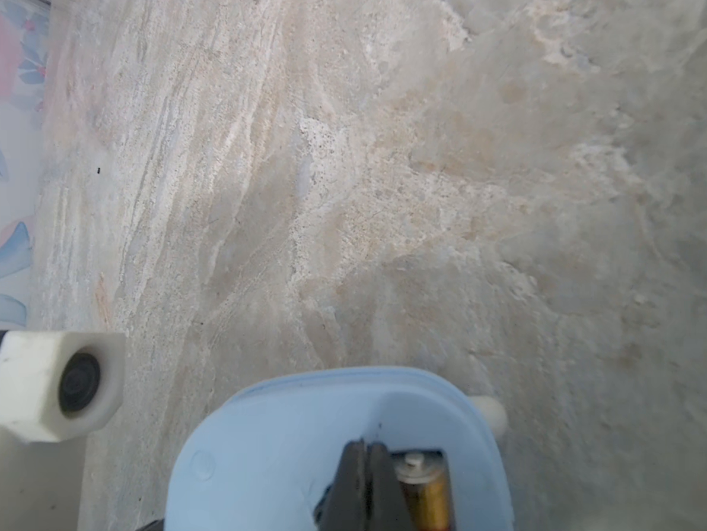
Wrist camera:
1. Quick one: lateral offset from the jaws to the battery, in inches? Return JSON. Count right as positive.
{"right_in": 0.4}
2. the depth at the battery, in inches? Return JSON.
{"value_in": 3.5}
